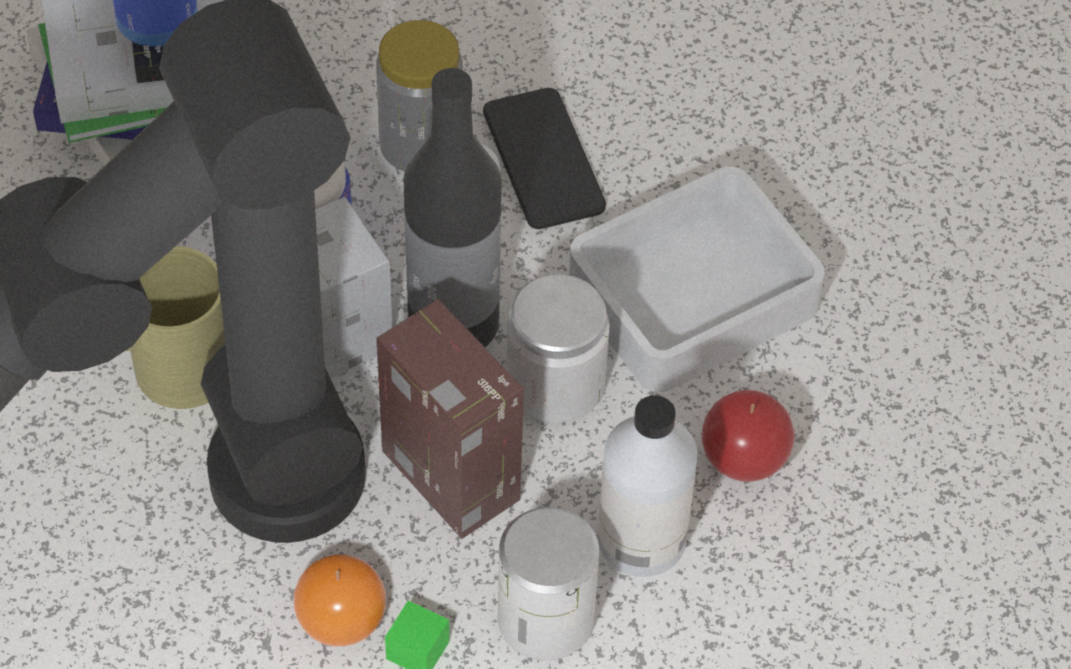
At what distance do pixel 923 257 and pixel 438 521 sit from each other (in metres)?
0.486

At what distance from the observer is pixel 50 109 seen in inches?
86.17

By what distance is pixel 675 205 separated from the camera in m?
2.170

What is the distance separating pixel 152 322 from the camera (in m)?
2.105

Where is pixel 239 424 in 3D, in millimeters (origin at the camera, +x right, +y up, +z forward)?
(-222, -68, 1937)

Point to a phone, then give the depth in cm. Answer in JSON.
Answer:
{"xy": [544, 158], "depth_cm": 223.5}

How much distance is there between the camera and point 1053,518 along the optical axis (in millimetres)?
2044

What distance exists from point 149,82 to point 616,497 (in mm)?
556

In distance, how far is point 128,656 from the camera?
1.956m

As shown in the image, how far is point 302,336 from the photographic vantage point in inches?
72.65

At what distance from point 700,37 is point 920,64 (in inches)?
7.84

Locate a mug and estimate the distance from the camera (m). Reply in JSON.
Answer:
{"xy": [183, 347], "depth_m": 2.018}

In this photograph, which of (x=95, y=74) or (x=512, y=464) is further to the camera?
(x=95, y=74)

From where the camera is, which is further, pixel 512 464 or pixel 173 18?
pixel 173 18

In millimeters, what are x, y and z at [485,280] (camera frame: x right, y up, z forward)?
(-40, 43, 2052)

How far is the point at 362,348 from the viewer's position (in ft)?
6.885

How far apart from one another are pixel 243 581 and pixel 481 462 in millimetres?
213

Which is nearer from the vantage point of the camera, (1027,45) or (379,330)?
(379,330)

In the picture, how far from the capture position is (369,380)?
2.106 m
